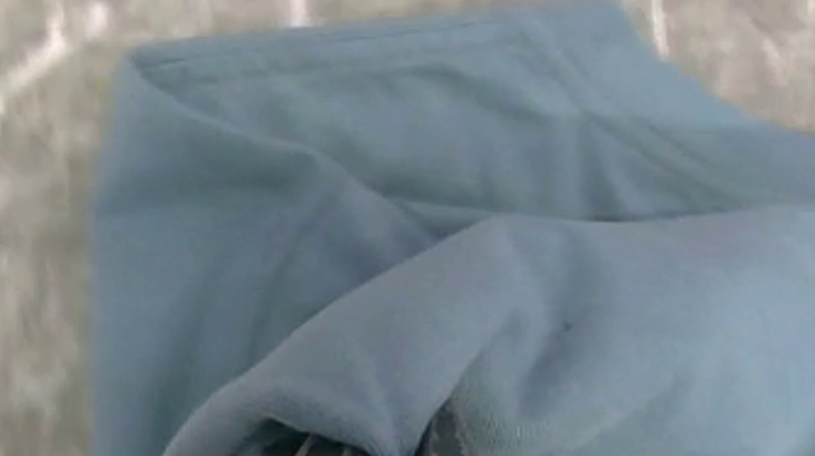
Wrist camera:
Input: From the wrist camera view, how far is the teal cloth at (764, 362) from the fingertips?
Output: 3.9 in
